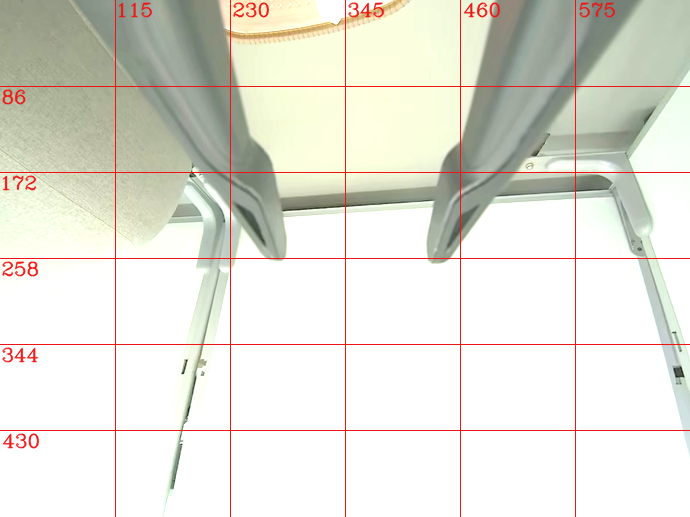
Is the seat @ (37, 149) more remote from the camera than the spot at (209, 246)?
No.
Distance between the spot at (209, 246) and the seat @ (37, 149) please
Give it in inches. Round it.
21
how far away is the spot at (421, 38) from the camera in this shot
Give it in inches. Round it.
24
